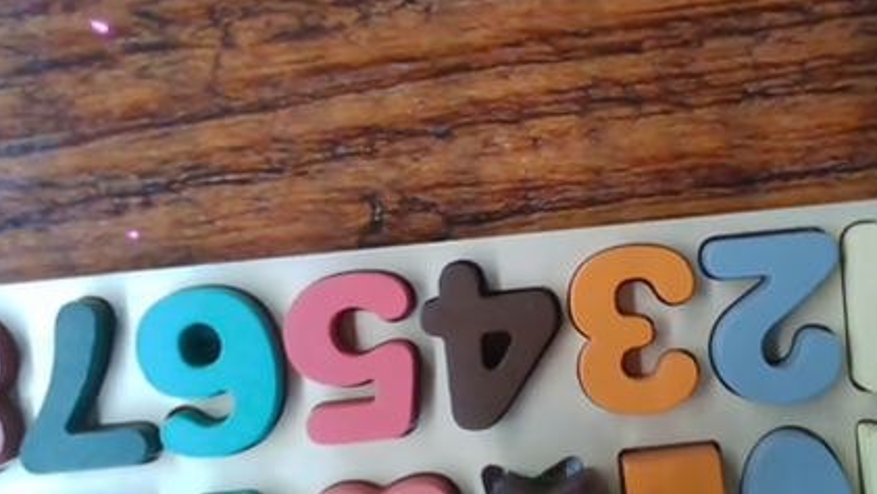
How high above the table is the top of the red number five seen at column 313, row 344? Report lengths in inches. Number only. 0.9
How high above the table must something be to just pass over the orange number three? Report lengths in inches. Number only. 0.9
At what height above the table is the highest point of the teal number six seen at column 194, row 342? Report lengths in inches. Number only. 0.8
